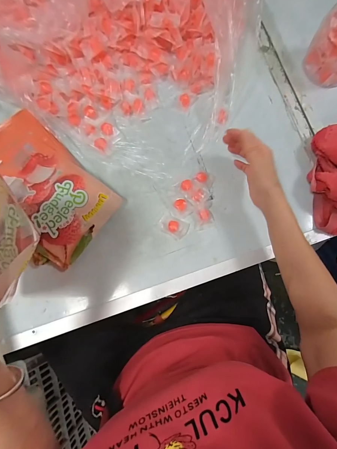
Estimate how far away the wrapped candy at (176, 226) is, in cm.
43.6
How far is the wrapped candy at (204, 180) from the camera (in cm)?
45.5
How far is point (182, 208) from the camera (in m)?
0.439
